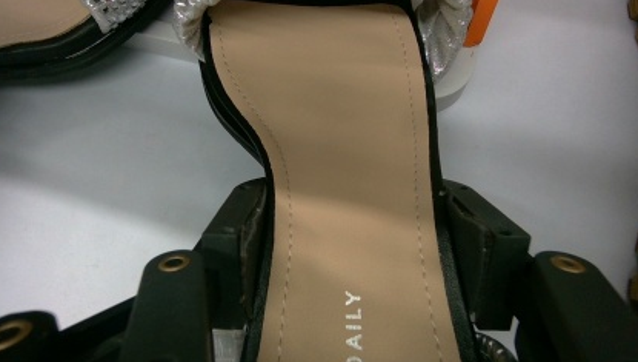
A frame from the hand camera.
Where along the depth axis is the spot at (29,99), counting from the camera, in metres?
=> 0.153 metres.
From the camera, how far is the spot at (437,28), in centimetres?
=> 10.0 centimetres.
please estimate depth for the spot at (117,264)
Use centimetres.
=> 12.8 centimetres.
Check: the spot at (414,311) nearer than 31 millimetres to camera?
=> No.
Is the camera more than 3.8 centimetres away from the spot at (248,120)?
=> Yes.
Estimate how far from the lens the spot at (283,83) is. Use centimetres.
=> 10.0 centimetres.
